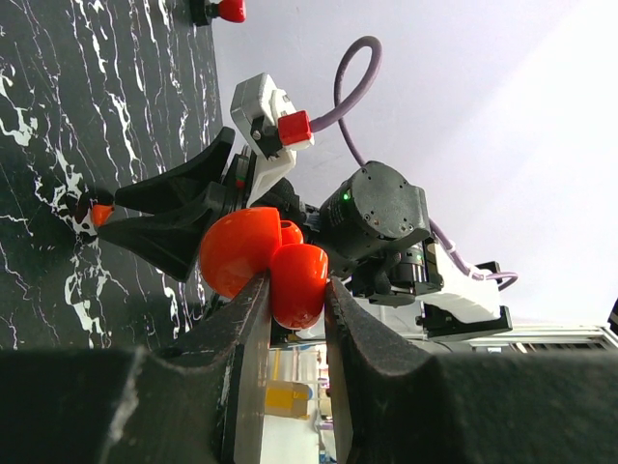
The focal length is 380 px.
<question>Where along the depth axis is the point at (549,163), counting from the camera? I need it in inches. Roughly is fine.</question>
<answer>I'd say 31in.</answer>
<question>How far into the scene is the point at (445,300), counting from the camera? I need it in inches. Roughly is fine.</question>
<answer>It's about 17in away.</answer>
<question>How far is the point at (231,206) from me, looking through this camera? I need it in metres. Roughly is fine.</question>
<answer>About 0.26m from the camera.</answer>
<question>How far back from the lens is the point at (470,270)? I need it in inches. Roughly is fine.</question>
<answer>Its depth is about 17in.</answer>
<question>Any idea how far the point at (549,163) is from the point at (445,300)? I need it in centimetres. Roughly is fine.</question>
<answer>Around 56cm.</answer>
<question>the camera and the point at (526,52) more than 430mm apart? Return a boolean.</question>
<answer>true</answer>
